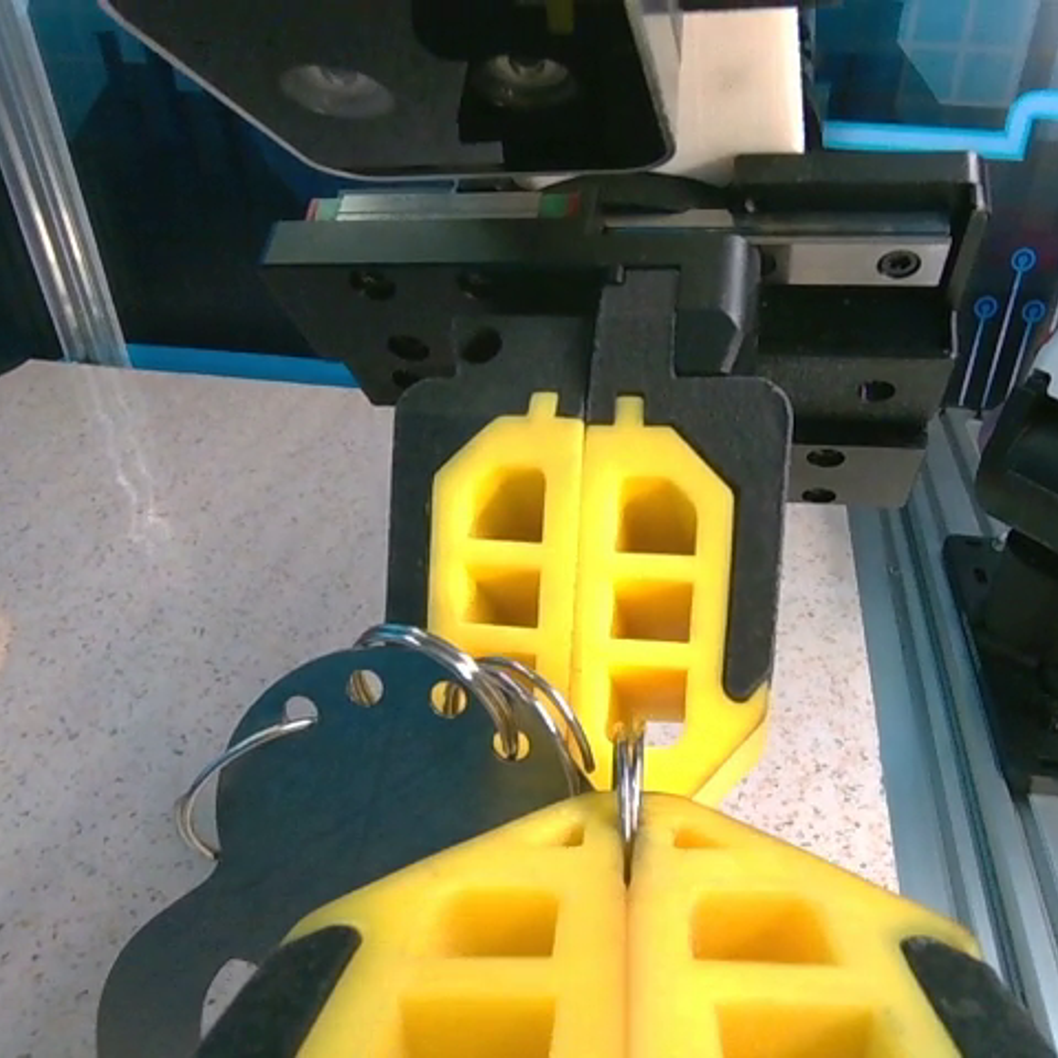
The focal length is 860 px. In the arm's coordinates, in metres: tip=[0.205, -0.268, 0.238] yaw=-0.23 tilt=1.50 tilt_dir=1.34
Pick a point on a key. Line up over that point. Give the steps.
Key: pixel (384, 783)
Going straight down, the gripper lands: below the image
Offset right in the image: about -0.031 m
Offset up in the image: about 0.014 m
Image right, in the arm's axes = (cos(yaw), sin(yaw)) = (cos(-0.23), sin(-0.23)) = (0.974, -0.228)
Image up, in the arm's axes = (-sin(yaw), cos(yaw)) = (0.228, 0.974)
Move = offset right * image right + offset up * image up = -0.031 * (0.974, -0.228) + 0.014 * (0.228, 0.974) = (-0.027, 0.021) m
Goal = tip + move = (0.205, -0.268) + (-0.027, 0.021) = (0.178, -0.247) m
Distance to move = sqrt((-0.027)^2 + 0.021^2) = 0.034 m
Lined up before moving (within 0.02 m)? 0.034 >= 0.02, so no
